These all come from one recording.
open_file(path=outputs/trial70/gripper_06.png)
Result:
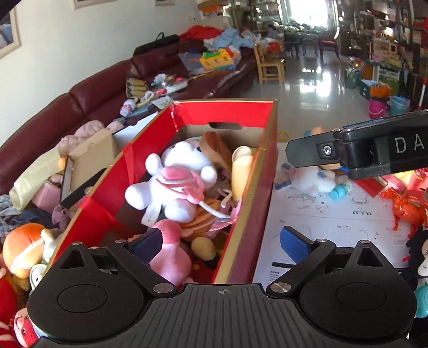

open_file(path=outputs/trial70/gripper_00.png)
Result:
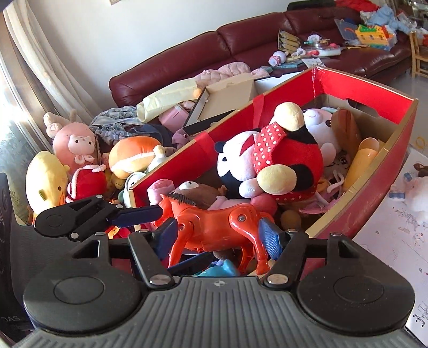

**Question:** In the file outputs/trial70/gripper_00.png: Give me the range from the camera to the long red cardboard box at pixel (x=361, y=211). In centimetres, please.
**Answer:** 25.4 cm

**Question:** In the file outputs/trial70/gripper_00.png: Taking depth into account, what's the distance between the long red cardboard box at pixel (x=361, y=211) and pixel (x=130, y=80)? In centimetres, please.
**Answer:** 147.1 cm

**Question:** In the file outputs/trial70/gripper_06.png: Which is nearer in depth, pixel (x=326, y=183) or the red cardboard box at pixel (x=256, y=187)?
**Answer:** the red cardboard box at pixel (x=256, y=187)

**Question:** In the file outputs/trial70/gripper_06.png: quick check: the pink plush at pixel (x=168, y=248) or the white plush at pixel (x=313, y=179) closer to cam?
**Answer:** the pink plush

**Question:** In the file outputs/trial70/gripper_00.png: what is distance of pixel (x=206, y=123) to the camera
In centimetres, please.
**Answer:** 64.5 cm

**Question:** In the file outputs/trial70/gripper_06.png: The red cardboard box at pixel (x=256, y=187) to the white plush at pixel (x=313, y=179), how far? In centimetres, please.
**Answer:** 25.2 cm

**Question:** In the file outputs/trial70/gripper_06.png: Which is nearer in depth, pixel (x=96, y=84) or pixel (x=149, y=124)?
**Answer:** pixel (x=149, y=124)

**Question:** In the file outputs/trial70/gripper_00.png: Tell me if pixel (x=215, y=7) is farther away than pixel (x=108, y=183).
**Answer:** yes

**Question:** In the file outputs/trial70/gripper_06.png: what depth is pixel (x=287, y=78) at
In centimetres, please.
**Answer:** 268.2 cm

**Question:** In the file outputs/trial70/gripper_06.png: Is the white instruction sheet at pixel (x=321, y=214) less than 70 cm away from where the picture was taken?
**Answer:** yes

